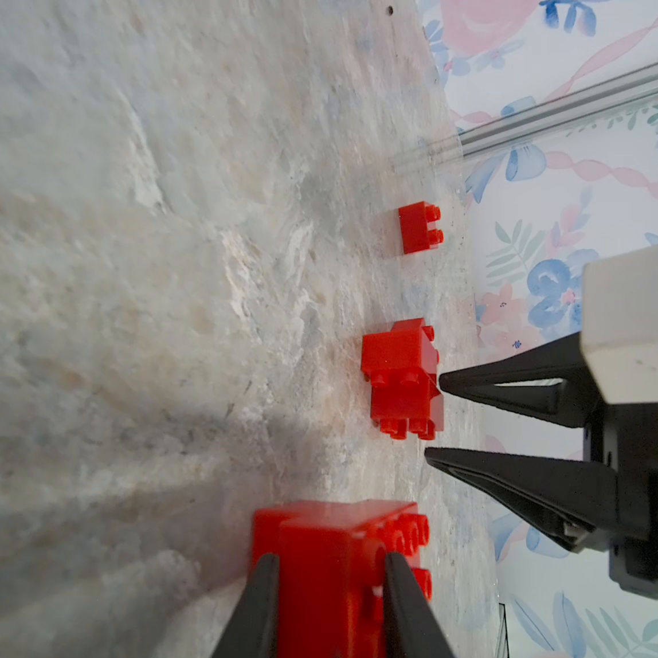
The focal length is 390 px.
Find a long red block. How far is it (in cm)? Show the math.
Location: (398, 352)
Opposite edges: (371, 384), (436, 378)
Apparent size = √((436 − 371)² + (384 − 378)²) = 65 px
Real size ≈ 3.3 cm
Depth = focal length × real size ÷ apparent size = 390 × 3.3 ÷ 65 = 19.8 cm
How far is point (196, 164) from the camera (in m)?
0.109
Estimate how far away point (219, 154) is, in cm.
11.8
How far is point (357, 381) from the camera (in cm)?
19.2
